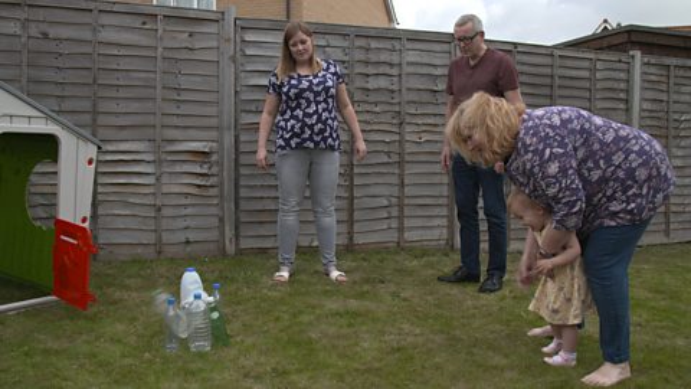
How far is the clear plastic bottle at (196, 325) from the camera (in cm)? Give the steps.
Edge pixels: (196, 291), (200, 352)
True span ≈ 28.5 cm
Span in pixels = sqrt((200 - 196)^2 + (352 - 291)^2) = 61 px
Focal length ≈ 680 px
Distance = focal length * true span / span in pixels = 680 * 28.5 / 61 = 317.7 cm
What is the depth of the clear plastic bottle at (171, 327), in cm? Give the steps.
Edge pixels: (170, 296), (172, 351)
True span ≈ 26.5 cm
Span in pixels = sqrt((172 - 170)^2 + (351 - 296)^2) = 55 px
Distance = focal length * true span / span in pixels = 680 * 26.5 / 55 = 327.6 cm
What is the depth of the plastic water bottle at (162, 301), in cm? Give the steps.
Edge pixels: (170, 293), (157, 312)
True span ≈ 13.2 cm
Span in pixels = sqrt((170 - 157)^2 + (312 - 293)^2) = 23 px
Distance = focal length * true span / span in pixels = 680 * 13.2 / 23 = 390.3 cm
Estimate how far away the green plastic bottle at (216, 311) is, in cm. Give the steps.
Edge pixels: (214, 282), (222, 346)
True span ≈ 30.5 cm
Span in pixels = sqrt((222 - 214)^2 + (346 - 282)^2) = 64 px
Distance = focal length * true span / span in pixels = 680 * 30.5 / 64 = 324.1 cm
